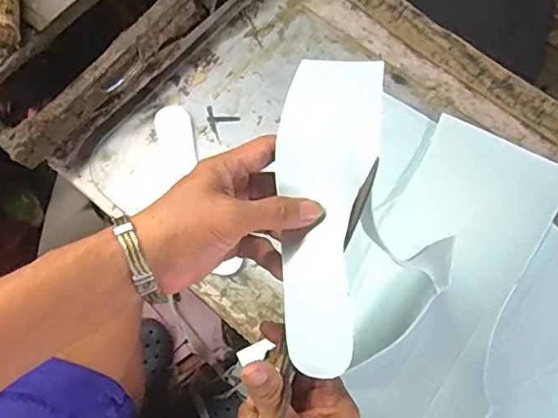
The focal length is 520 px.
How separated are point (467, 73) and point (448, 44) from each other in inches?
2.02

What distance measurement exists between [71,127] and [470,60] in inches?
21.56

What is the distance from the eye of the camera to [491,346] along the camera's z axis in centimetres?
60.5

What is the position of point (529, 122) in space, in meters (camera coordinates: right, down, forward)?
(0.336, -0.117, 0.725)

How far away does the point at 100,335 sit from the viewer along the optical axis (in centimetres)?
56.8

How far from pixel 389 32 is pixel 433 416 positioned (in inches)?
20.31

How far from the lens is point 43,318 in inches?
12.86

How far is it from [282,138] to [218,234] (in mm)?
97

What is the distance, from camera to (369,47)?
2.477 feet

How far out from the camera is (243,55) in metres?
0.731

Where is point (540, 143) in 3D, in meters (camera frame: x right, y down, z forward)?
(0.347, -0.088, 0.716)

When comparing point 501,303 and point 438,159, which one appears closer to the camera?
point 501,303

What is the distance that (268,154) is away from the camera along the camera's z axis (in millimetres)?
391

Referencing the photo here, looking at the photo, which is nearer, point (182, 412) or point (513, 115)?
point (513, 115)

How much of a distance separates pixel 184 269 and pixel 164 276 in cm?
1.4

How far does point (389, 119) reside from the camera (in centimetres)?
68.5

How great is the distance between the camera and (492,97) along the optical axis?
0.738 m

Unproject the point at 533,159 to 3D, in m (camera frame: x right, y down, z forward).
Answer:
(0.325, -0.063, 0.690)

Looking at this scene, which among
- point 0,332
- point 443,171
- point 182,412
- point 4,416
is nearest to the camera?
point 0,332

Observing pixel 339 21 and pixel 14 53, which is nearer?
pixel 14 53

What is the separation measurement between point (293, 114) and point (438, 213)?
0.337 metres

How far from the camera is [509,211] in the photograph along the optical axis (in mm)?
672

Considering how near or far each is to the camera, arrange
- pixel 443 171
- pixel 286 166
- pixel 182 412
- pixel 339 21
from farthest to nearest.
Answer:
pixel 182 412 → pixel 339 21 → pixel 443 171 → pixel 286 166
